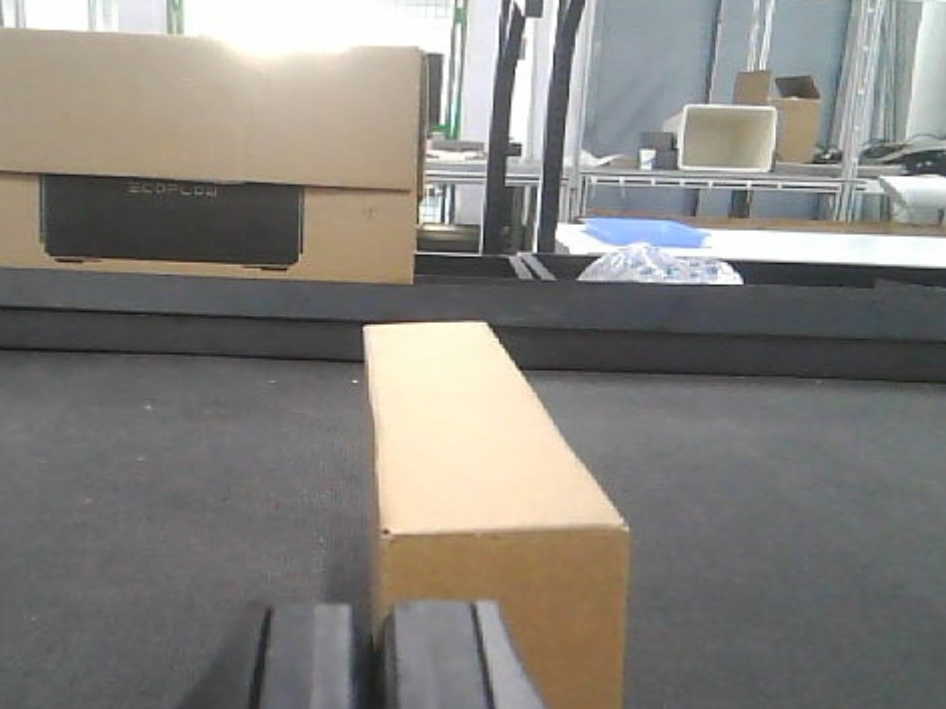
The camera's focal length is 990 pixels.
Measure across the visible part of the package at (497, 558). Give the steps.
Physical size ≈ 6.0 cm
Opposite edges: (374, 563), (628, 554)
Size in the image = √((628 − 374)² + (563 − 554)²) = 254 px
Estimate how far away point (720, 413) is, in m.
0.840
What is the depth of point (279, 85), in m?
0.929
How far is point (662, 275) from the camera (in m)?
1.696
